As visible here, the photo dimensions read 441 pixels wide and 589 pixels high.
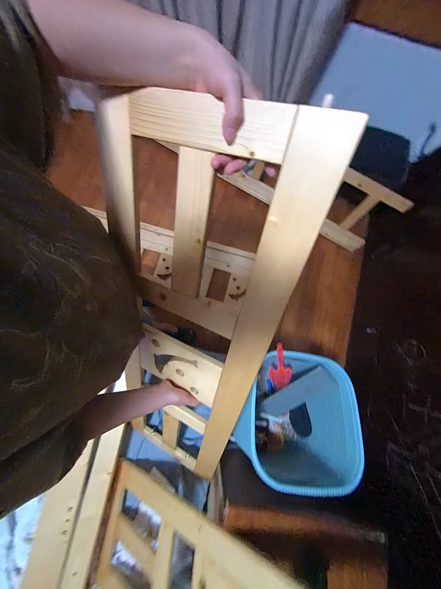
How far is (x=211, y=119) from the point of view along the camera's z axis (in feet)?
0.856

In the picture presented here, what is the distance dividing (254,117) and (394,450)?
3.898ft

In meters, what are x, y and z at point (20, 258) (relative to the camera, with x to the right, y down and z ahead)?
(-0.374, -0.067, 0.393)

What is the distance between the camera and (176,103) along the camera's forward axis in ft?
0.892

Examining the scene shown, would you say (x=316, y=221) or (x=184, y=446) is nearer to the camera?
(x=316, y=221)

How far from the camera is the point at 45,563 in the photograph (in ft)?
2.250

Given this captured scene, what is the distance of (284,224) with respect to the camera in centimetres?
28.2

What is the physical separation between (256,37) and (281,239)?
1.333 meters

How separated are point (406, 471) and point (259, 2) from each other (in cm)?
186.5

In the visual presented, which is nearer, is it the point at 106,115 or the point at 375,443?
the point at 106,115

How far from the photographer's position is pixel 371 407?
98.8 cm

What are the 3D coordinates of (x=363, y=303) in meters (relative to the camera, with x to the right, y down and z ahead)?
(0.861, 0.056, 1.263)

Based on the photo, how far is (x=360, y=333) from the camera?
4.003 feet

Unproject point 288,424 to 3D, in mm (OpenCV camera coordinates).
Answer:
(303, 581, 941)

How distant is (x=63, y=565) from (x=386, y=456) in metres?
1.180

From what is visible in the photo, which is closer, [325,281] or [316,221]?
[316,221]

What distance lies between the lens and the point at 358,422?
78.1cm

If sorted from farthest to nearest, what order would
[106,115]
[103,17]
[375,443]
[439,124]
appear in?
[439,124]
[375,443]
[106,115]
[103,17]

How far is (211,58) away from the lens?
0.233m

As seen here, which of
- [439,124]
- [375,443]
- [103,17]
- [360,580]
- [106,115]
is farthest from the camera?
[439,124]

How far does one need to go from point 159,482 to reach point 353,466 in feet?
2.167

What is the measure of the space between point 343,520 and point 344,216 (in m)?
1.382

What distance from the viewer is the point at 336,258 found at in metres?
1.361
